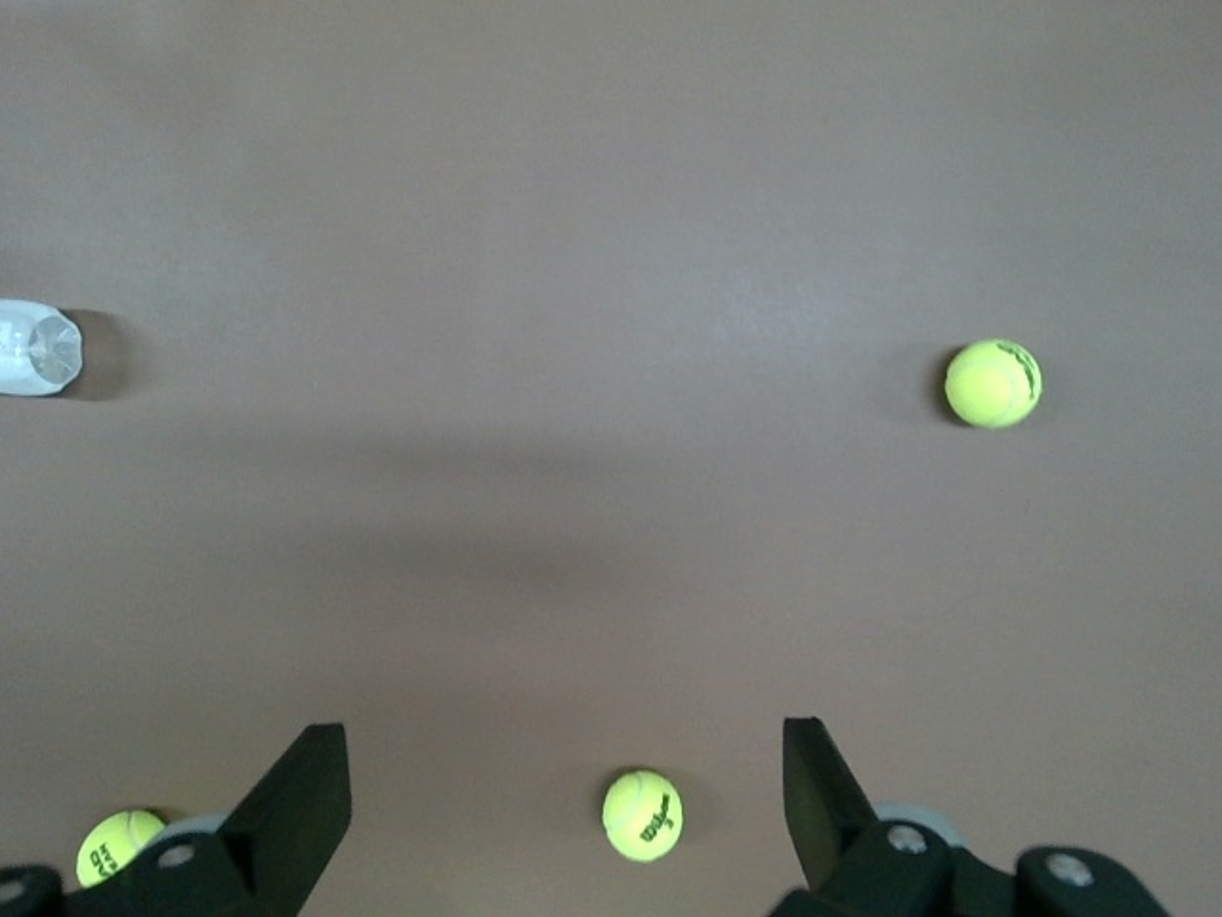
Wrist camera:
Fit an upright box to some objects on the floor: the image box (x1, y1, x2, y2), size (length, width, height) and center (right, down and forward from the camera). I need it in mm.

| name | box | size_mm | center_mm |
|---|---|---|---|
| yellow tennis ball | [945, 340, 1043, 428] | [65, 59, 57] | [289, -58, 570] |
| yellow tennis ball | [601, 770, 684, 862] | [64, 59, 59] | [27, 298, 628] |

